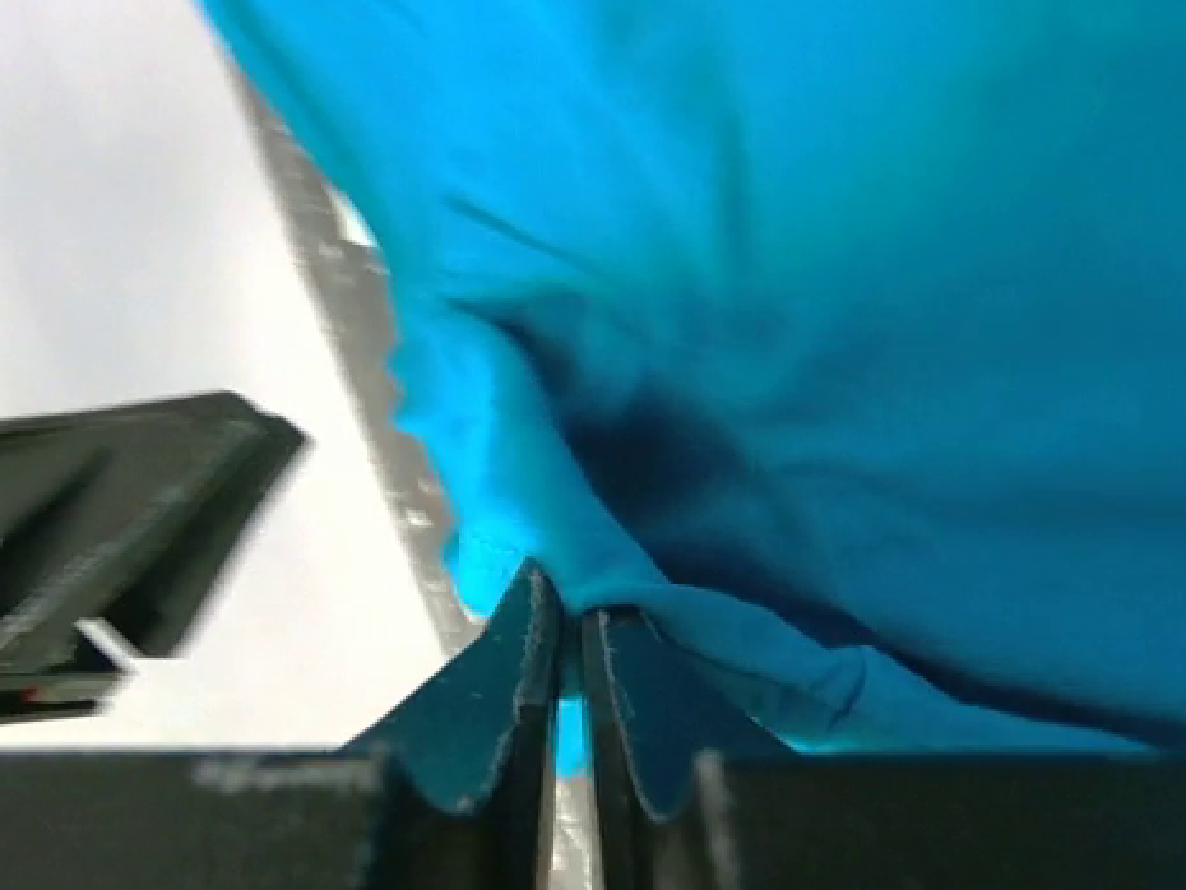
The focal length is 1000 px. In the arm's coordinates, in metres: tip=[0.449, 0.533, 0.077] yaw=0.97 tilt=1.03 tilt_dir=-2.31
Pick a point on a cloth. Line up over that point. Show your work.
Cloth: pixel (873, 212)
Spot straight below the gripper: (822, 460)
Gap right in the picture ≈ 0.000 m
Gap up in the picture ≈ 0.046 m
Picture right, in the arm's axes = (cos(yaw), sin(yaw)) = (cos(0.97), sin(0.97)) = (0.565, 0.825)
Picture up, in the arm's axes = (-sin(yaw), cos(yaw)) = (-0.825, 0.565)
Move = gap right × picture right + gap up × picture up = 0.000 × (0.565, 0.825) + 0.046 × (-0.825, 0.565) = (-0.038, 0.026) m
Target = tip + move = (0.449, 0.533) + (-0.038, 0.026) = (0.411, 0.559) m
Length of the move = √((-0.038)² + 0.026²) = 0.046 m
Lined up already (within 0.02 m)? 0.046 ≥ 0.02, so no
